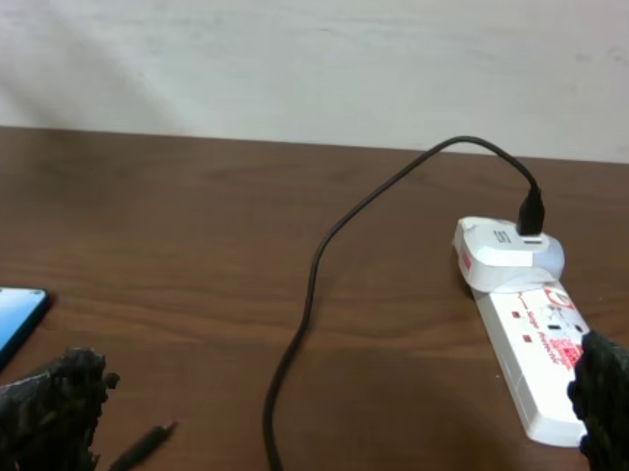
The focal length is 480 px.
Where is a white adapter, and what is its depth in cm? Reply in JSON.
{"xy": [511, 264], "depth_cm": 34.0}
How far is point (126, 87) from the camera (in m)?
0.591
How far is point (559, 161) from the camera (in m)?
0.599
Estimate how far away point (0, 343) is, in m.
0.292
